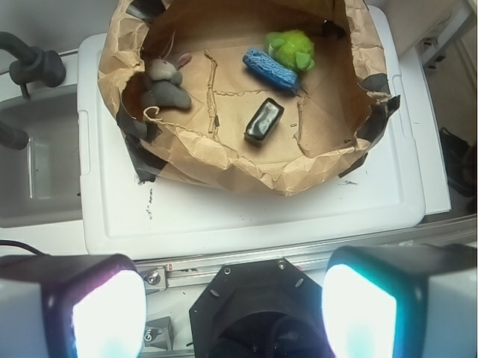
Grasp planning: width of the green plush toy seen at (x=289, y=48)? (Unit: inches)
2 inches
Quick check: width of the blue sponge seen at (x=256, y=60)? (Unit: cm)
2 centimeters
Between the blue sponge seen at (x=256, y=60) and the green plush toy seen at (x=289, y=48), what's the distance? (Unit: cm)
4 centimeters
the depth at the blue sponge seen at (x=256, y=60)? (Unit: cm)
28 centimeters
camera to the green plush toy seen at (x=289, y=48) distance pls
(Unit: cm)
26 centimeters
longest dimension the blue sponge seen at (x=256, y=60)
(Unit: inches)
3 inches
